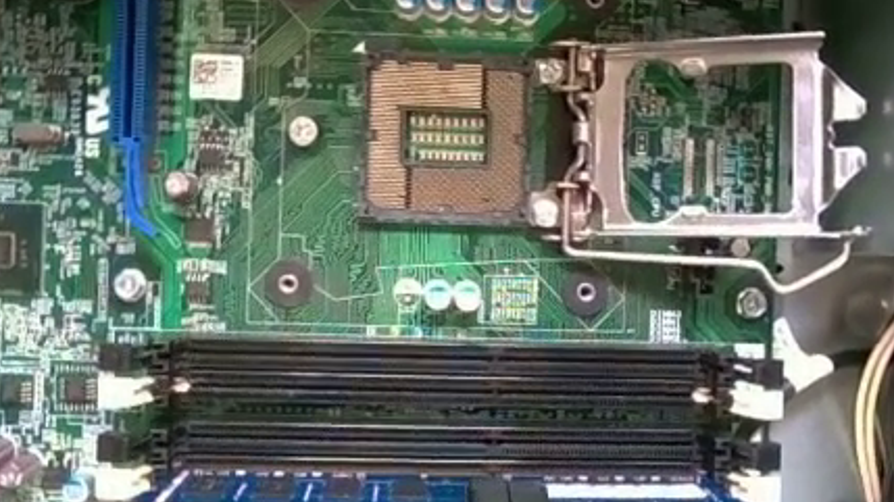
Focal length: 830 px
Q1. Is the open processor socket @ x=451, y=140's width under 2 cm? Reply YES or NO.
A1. NO.

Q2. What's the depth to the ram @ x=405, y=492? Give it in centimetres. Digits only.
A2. 18.6

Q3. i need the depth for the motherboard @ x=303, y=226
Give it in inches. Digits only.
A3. 8.1

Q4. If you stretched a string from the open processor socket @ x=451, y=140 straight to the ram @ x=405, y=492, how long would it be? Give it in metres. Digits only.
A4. 0.086

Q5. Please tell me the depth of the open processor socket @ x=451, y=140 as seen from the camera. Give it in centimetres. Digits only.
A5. 20.7

